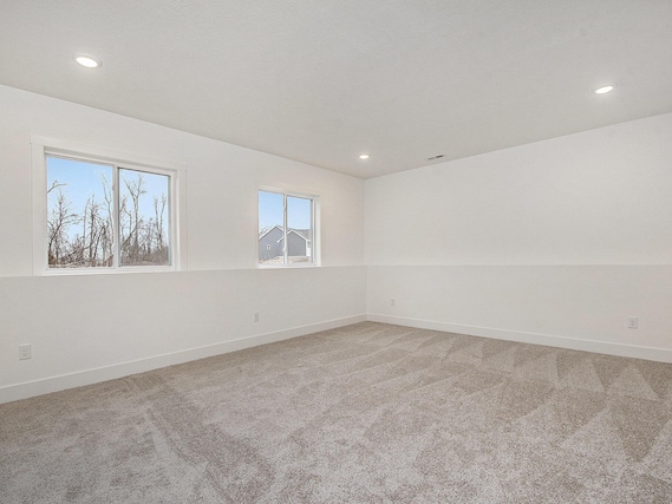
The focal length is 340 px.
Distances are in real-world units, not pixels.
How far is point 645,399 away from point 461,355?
156 centimetres

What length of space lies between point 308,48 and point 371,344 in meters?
3.40

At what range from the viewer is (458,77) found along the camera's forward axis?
9.19ft

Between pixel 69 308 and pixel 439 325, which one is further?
pixel 439 325

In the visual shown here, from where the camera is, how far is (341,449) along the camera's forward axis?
200 cm

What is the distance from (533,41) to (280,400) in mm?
3163

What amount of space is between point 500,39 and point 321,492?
2907 millimetres

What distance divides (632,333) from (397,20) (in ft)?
13.3

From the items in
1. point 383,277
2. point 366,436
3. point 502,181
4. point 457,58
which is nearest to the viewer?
point 366,436

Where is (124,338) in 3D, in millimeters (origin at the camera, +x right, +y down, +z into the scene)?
(-2082, 846, 3303)

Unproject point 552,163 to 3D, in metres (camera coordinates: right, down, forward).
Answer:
(2.72, -1.12, 4.39)

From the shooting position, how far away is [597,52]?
97.8 inches

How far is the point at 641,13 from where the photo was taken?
83.2 inches

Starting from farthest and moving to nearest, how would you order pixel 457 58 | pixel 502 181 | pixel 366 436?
pixel 502 181
pixel 457 58
pixel 366 436

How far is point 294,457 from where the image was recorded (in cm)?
191

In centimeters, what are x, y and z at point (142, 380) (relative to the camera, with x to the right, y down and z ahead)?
(-182, 120, 315)

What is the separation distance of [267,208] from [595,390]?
415 centimetres

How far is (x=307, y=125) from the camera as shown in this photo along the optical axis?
3744 mm

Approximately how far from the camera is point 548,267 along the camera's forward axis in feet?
14.3

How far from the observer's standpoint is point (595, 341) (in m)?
4.03

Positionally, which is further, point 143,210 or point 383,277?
point 383,277

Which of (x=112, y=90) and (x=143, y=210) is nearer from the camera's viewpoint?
(x=112, y=90)

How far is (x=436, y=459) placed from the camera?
1898 mm
